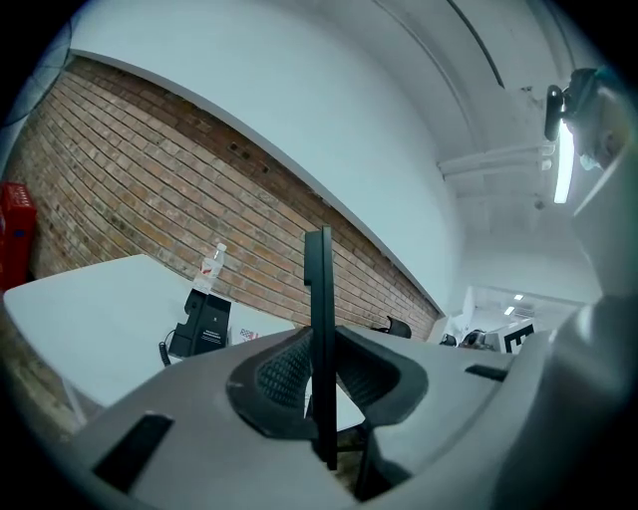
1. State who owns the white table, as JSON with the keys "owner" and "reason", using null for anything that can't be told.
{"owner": null, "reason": "The photo doesn't show who owns the table."}
2. Looking from the camera, how much further away is the spot at 412,170 than the spot at 312,258?
92.3 centimetres
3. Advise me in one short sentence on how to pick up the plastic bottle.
Grip it gently around its body and keep it upright so that it isn't crushed or spilled.
4. Judge whether the spot at 377,197 lies more than 200 centimetres away from the camera. (Y/N)
N
5. Between the spot at 282,284 and the spot at 336,244, what's closest to the camera?
The spot at 282,284
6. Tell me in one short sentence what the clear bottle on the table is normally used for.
It is normally used for holding a drink, such as water.
7. Which of the spot at 256,297 and the point at 320,290 is the camera farther from?
The spot at 256,297
